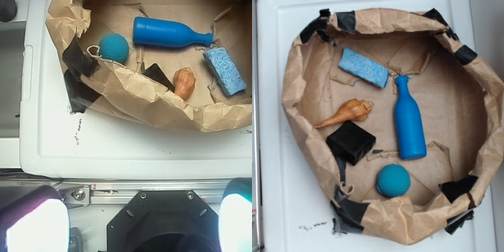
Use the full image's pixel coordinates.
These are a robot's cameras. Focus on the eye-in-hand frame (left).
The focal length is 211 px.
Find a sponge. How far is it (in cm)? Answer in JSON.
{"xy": [224, 71], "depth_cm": 27.0}
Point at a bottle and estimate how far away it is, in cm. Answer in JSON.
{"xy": [169, 32], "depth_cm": 27.3}
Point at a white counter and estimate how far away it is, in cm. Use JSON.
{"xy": [160, 143], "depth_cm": 28.5}
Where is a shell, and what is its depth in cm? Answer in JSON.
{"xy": [184, 83], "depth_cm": 27.1}
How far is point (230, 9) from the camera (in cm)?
29.2
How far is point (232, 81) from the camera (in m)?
0.270
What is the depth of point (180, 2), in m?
0.300
